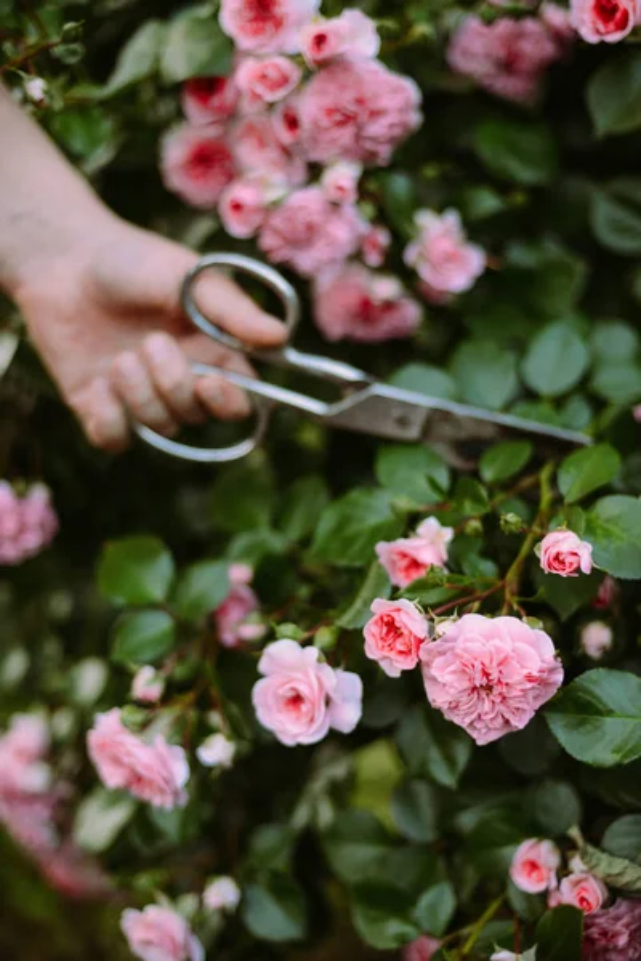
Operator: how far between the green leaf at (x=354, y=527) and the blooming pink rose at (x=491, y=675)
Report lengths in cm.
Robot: 12.0 centimetres
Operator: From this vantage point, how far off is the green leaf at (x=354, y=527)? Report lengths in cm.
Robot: 61.3 centimetres
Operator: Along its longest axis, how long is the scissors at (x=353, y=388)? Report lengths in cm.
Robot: 19.0 centimetres
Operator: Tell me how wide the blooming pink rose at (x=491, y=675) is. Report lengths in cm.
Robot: 5.0 centimetres
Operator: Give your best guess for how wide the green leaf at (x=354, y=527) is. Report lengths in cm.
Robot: 2.8 centimetres
